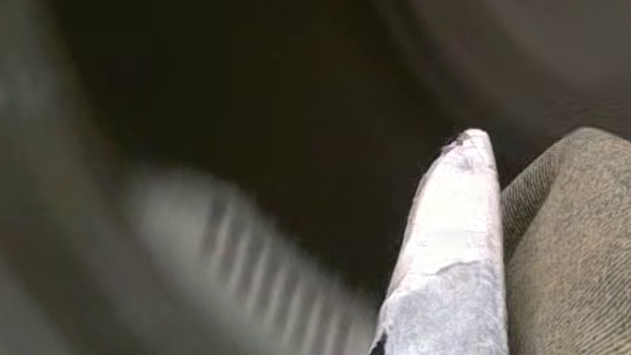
distance from camera to the spot at column 23, row 324?
A: 0.324 meters
B: 0.606 meters
A

How far into the scene is the spot at column 52, row 305, counting from the camera?
A: 0.320 meters
B: 0.045 meters
C: 0.087 meters
D: 0.167 meters
A

Camera distance of the spot at column 133, row 322?
A: 0.071 meters
B: 0.034 meters
C: 0.314 meters
D: 0.149 meters
C

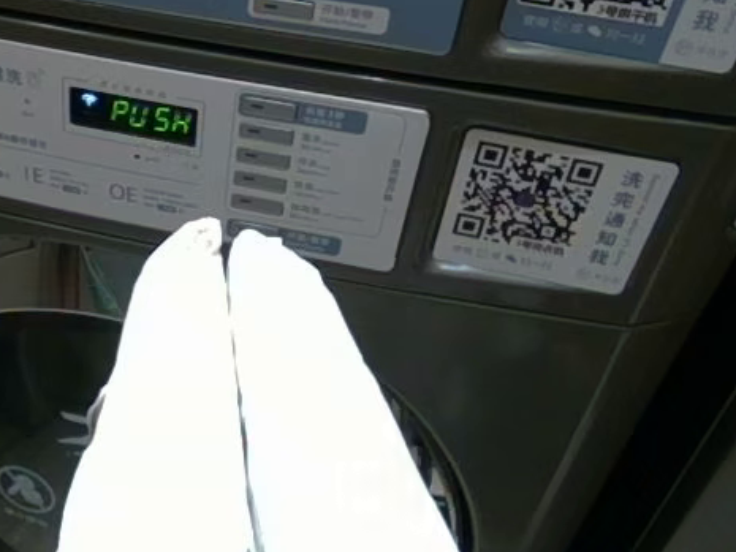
distance from camera to the spot at column 581, row 405?
A: 0.658 meters
B: 1.030 meters
C: 1.613 meters
D: 0.420 meters
A

How far into the scene is the spot at column 437, row 405, counting from the camera?
A: 0.666 meters
B: 0.372 meters
C: 0.208 meters
A

Camera distance of the spot at column 41, row 195?
A: 1.003 meters
B: 1.740 meters
C: 0.333 meters
D: 0.578 meters
D

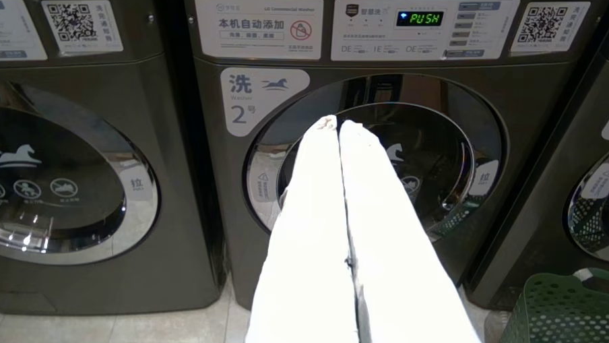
distance from camera to the spot at column 489, row 255?
A: 2.211 meters
B: 1.207 meters
B

How far into the scene is the spot at column 506, row 288, counting from the camera?
A: 3.269 meters
B: 1.264 meters
C: 0.786 meters
D: 2.033 meters
B

Camera distance of the spot at column 578, row 126?
A: 1.819 meters
B: 0.856 meters
B

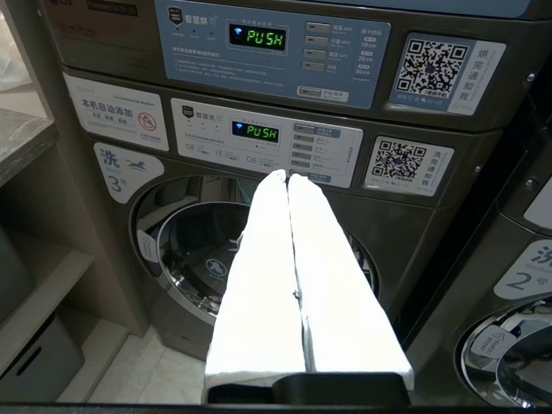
distance from camera to the spot at column 316, row 112?
A: 0.329 meters
B: 0.504 meters
B

How far into the scene is the spot at column 133, row 136, counting from the camera?
A: 0.614 meters
B: 1.328 meters
A

Camera distance of the spot at column 444, row 204?
A: 0.576 meters
B: 3.114 meters
C: 1.774 meters
D: 1.011 meters
A

